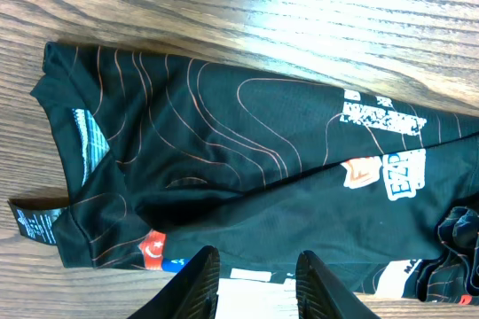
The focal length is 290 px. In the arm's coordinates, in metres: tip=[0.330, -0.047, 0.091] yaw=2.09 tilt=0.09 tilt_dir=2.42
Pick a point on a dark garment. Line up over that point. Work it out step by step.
Dark garment: at (208, 147)
Spot straight below the gripper: (246, 156)
Gap right in the image ≈ -0.021 m
Gap up in the image ≈ 0.007 m
Image right, in the arm's axes = (cos(yaw), sin(yaw)) = (cos(2.09), sin(2.09)) = (-0.496, 0.868)
Image up, in the arm's axes = (-sin(yaw), cos(yaw)) = (-0.868, -0.496)
Move = gap right · image right + gap up · image up = -0.021 · (-0.496, 0.868) + 0.007 · (-0.868, -0.496) = (0.004, -0.022) m
New position = tip + move = (0.330, -0.047) + (0.004, -0.022) = (0.334, -0.069) m
Distance to move = √(0.004² + (-0.022)²) = 0.022 m
Lined up to begin with (within 0.02 m)? 0.022 ≥ 0.02, so no
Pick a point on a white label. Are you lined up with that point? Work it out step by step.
White label: at (239, 274)
Spot straight below the gripper: (246, 156)
Gap right in the image ≈ -0.006 m
Gap up in the image ≈ -0.103 m
Image right, in the arm's axes = (cos(yaw), sin(yaw)) = (cos(2.09), sin(2.09)) = (-0.496, 0.868)
Image up, in the arm's axes = (-sin(yaw), cos(yaw)) = (-0.868, -0.496)
Move = gap right · image right + gap up · image up = -0.006 · (-0.496, 0.868) + (-0.103) · (-0.868, -0.496) = (0.092, 0.046) m
New position = tip + move = (0.330, -0.047) + (0.092, 0.046) = (0.422, -0.001) m
Distance to move = √(0.092² + 0.046²) = 0.103 m
Lined up (within 0.02 m)? 0.103 ≥ 0.02, so no
